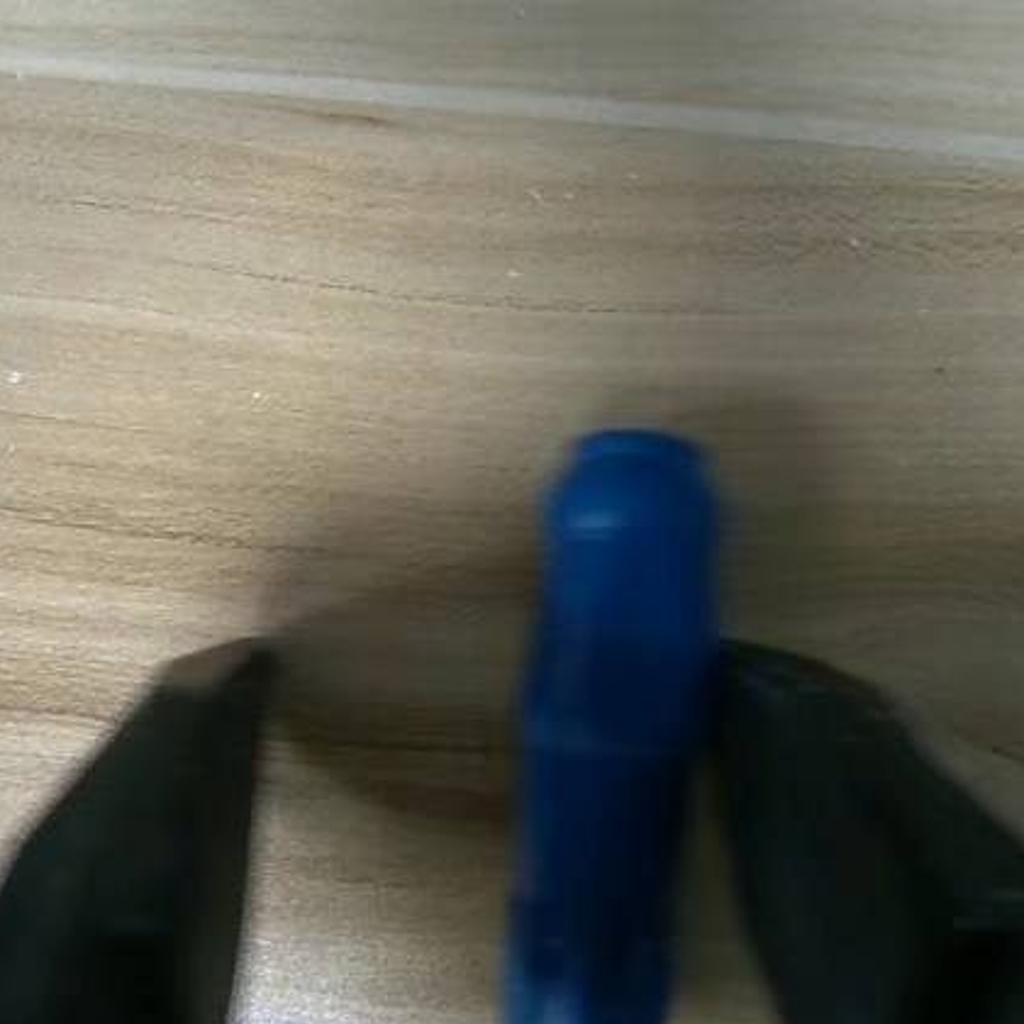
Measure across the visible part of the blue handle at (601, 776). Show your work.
Physical size ≈ 1.6 cm
Edge pixels: (520, 767), (685, 787)
Size in pixels = √((685 - 520)² + (787 - 767)²) = 166 px
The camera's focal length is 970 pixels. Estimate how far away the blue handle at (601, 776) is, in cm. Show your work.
Distance = focal length × physical size / size in pixels = 970 × 1.6 / 166 = 9.3 cm
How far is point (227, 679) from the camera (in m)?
0.09
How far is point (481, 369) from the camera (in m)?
0.11
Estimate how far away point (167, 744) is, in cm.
7.8
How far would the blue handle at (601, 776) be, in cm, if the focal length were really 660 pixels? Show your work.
Distance = focal length × physical size / size in pixels = 660 × 1.6 / 166 = 6.4 cm
